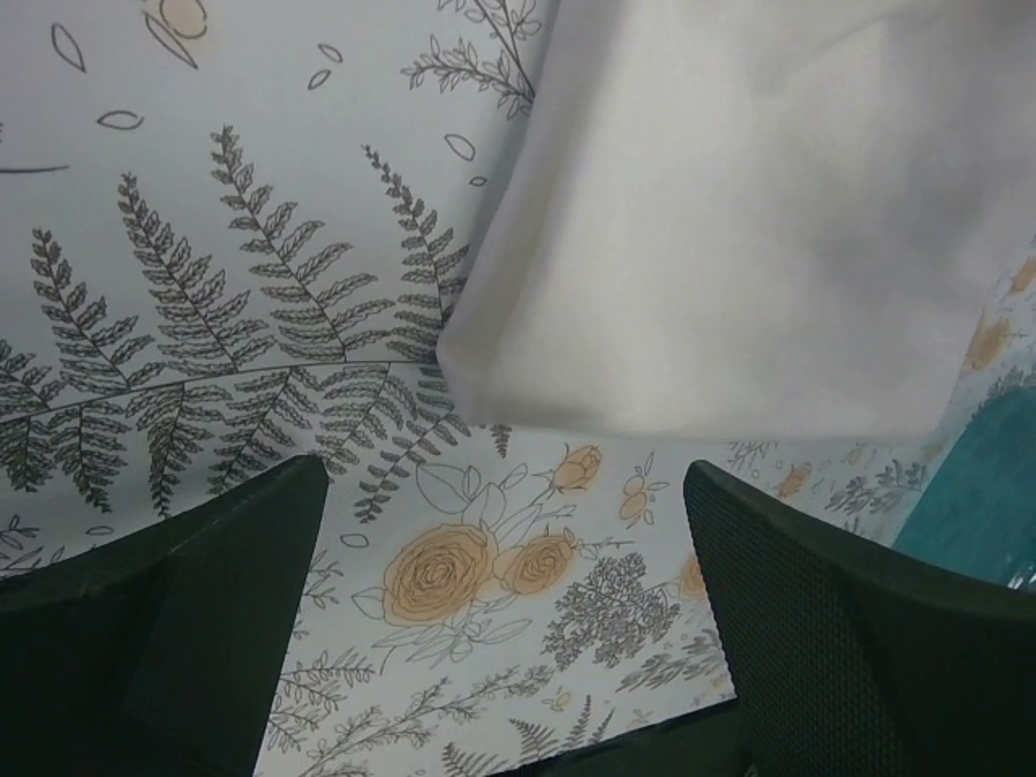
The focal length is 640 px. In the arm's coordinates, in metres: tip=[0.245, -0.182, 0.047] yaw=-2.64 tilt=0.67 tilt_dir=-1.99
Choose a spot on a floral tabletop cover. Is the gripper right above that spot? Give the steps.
Floral tabletop cover: at (250, 190)
Spot straight below the gripper: (437, 412)
Offset right in the image ≈ -0.037 m
Offset up in the image ≈ 0.063 m
Image right, in the arm's axes = (cos(yaw), sin(yaw)) = (cos(-2.64), sin(-2.64)) = (-0.877, -0.481)
Image up, in the arm's axes = (-sin(yaw), cos(yaw)) = (0.481, -0.877)
Move = offset right * image right + offset up * image up = -0.037 * (-0.877, -0.481) + 0.063 * (0.481, -0.877) = (0.063, -0.037) m
New position = tip + move = (0.245, -0.182) + (0.063, -0.037) = (0.308, -0.219) m
Distance to move = sqrt(0.063^2 + (-0.037)^2) = 0.073 m
Lined up (within 0.02 m)? 0.073 >= 0.02, so no
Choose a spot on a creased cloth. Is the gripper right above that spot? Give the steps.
Creased cloth: at (768, 206)
Spot straight below the gripper: (437, 412)
Offset right in the image ≈ 0.090 m
Offset up in the image ≈ 0.050 m
Image right, in the arm's axes = (cos(yaw), sin(yaw)) = (cos(-2.64), sin(-2.64)) = (-0.877, -0.481)
Image up, in the arm's axes = (-sin(yaw), cos(yaw)) = (0.481, -0.877)
Move = offset right * image right + offset up * image up = 0.090 * (-0.877, -0.481) + 0.050 * (0.481, -0.877) = (-0.055, -0.087) m
New position = tip + move = (0.245, -0.182) + (-0.055, -0.087) = (0.190, -0.269) m
Distance to move = sqrt((-0.055)^2 + (-0.087)^2) = 0.103 m
Lined up (within 0.02 m)? 0.103 >= 0.02, so no
